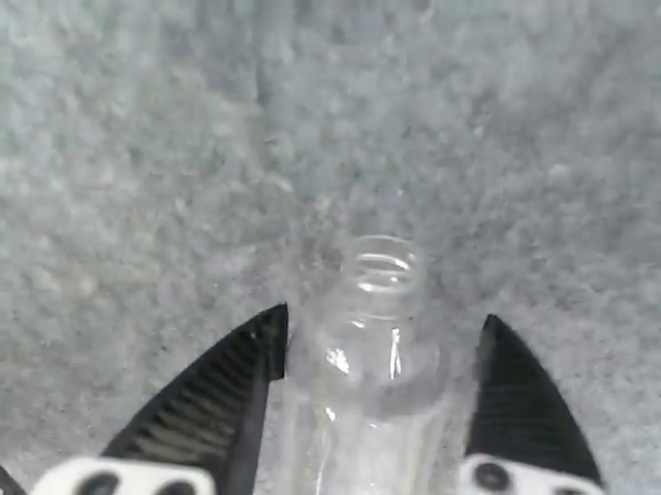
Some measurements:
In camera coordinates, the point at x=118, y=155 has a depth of 0.12 meters.
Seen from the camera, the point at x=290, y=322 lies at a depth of 0.13 meters.
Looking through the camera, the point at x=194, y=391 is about 0.10 meters away.
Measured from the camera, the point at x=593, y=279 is 0.12 meters away.
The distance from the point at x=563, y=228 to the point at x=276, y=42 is 0.08 meters.
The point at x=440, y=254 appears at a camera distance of 0.12 meters.
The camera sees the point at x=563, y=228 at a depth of 0.12 meters.
